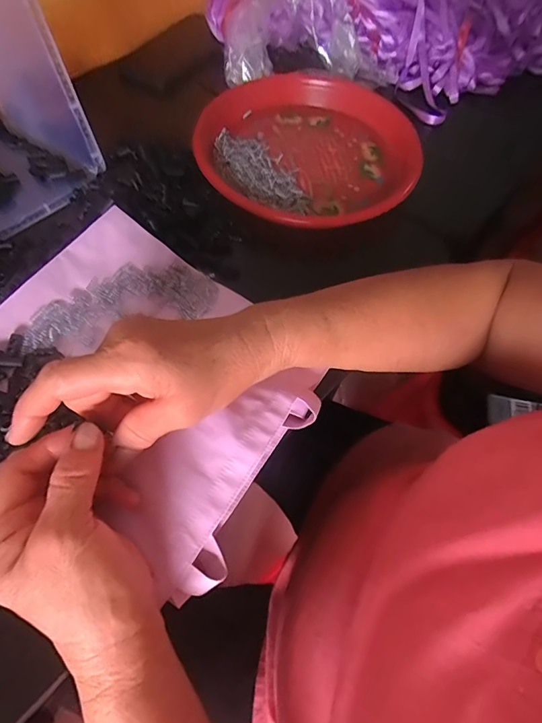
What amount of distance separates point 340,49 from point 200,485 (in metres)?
0.52

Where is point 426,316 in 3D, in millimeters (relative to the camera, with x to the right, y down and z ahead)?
(112, -33, 301)

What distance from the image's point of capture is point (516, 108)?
0.68 metres

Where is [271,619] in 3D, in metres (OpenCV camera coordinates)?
(0.000, 0.251, 0.403)

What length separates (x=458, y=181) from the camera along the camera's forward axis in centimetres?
102.2

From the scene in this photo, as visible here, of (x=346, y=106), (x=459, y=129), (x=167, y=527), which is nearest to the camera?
(x=167, y=527)

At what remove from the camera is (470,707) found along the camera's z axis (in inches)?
6.96

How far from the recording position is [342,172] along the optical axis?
451mm

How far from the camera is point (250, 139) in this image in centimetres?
46.6

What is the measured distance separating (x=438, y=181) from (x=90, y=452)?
109.3 centimetres

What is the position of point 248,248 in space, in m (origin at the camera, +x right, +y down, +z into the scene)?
(-0.022, -0.111, 0.408)

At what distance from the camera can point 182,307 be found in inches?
14.13

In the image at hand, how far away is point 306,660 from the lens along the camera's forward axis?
284 mm

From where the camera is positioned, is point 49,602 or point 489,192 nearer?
point 49,602

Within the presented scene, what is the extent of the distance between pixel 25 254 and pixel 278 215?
0.758ft

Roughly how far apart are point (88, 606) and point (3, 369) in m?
0.20

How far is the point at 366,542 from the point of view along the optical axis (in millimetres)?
317

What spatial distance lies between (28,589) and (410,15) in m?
0.67

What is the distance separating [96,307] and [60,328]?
3.3cm

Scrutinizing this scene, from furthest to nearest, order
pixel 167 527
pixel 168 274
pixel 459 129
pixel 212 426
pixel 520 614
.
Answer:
1. pixel 459 129
2. pixel 168 274
3. pixel 212 426
4. pixel 167 527
5. pixel 520 614

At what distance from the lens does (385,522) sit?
310mm

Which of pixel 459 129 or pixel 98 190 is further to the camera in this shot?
pixel 459 129

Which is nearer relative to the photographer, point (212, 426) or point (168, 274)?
point (212, 426)
